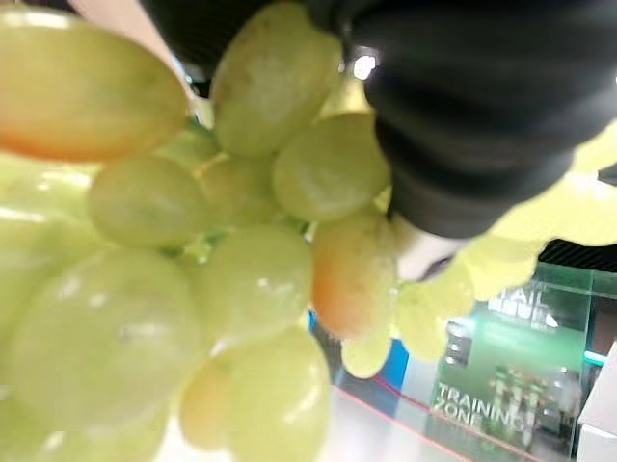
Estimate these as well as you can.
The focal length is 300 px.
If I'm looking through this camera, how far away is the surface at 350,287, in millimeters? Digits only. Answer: 75
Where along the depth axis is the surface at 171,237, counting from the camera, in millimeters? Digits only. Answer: 69
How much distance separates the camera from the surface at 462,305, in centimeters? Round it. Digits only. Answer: 14
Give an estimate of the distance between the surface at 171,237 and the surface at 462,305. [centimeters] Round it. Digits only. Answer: 13
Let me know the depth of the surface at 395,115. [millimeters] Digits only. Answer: 61
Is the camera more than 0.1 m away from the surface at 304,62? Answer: No.
